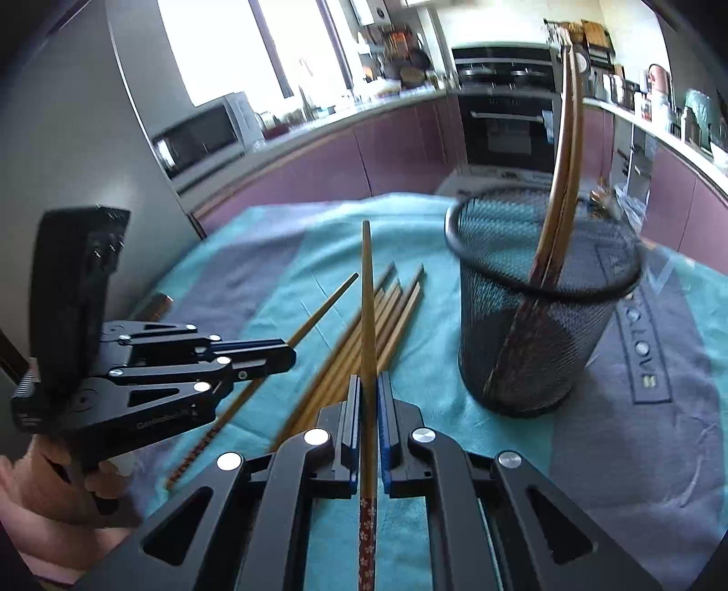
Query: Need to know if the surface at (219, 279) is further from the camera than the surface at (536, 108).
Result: no
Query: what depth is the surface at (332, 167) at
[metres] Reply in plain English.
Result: Measured from the camera, the surface at (332, 167) is 0.89m away.
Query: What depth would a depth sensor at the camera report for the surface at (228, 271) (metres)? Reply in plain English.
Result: The surface at (228, 271) sits 0.33m from the camera.
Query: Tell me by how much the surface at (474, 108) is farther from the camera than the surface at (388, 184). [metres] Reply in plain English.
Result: Measured from the camera, the surface at (474, 108) sits behind the surface at (388, 184) by 0.35m.
